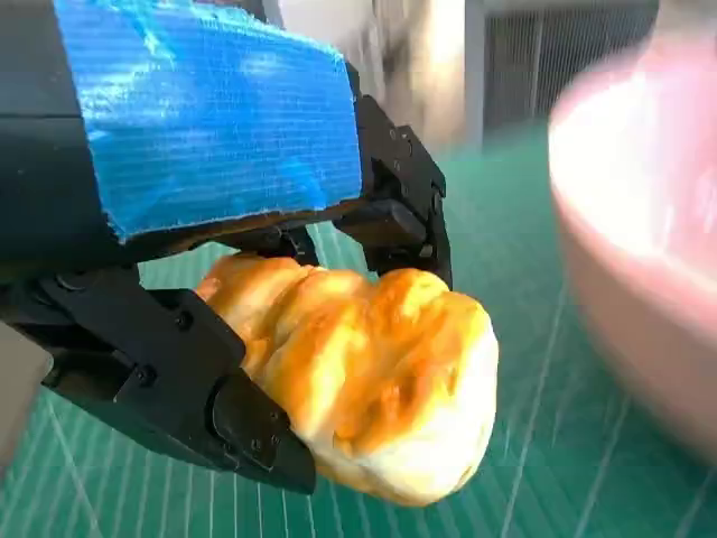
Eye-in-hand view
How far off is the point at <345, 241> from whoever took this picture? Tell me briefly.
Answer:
About 29.9 cm from the camera.
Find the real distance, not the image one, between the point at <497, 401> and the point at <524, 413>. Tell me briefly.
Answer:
It's about 1.2 cm.
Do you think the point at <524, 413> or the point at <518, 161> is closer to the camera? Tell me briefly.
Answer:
The nearer one is the point at <524, 413>.
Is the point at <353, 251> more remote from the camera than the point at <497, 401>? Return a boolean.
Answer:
true
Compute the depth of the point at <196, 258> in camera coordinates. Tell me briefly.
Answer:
Looks like 31.0 cm.
